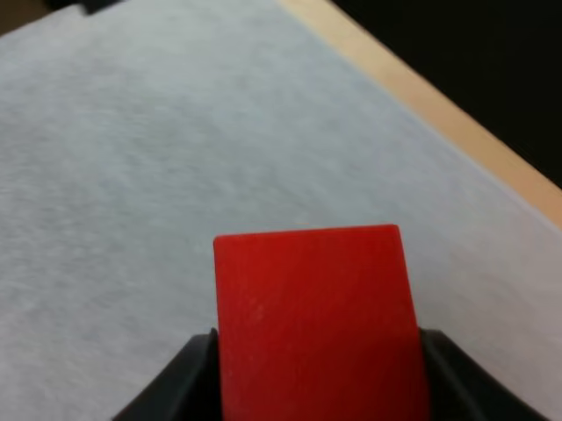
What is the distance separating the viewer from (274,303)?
110mm

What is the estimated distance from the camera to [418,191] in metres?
0.45

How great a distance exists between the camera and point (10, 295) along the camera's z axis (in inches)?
15.33

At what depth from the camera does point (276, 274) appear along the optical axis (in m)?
0.11

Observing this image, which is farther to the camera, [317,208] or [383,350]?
[317,208]

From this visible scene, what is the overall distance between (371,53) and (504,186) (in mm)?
182

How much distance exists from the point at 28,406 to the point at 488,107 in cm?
46.1

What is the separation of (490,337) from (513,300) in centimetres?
3.7

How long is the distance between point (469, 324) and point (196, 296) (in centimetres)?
20.3

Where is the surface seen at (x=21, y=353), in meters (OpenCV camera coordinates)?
(-0.182, 0.093, 0.370)

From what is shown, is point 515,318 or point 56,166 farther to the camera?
point 56,166

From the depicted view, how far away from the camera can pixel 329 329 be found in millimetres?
108

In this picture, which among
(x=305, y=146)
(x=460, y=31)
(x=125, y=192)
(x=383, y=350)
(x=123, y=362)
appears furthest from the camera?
(x=460, y=31)

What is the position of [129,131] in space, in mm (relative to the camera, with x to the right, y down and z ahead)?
(-136, -76, 464)

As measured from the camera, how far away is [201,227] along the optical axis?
16.69 inches

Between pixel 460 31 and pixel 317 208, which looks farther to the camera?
pixel 460 31

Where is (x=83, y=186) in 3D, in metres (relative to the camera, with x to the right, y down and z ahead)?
(-0.165, -0.026, 0.435)

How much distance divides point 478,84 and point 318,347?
0.49m

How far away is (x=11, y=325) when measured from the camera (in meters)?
0.38

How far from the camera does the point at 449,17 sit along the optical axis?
1.891ft

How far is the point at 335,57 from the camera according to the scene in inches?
20.44

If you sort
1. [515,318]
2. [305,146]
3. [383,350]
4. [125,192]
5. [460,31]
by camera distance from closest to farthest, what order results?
[383,350], [515,318], [125,192], [305,146], [460,31]

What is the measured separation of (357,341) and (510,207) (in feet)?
1.26
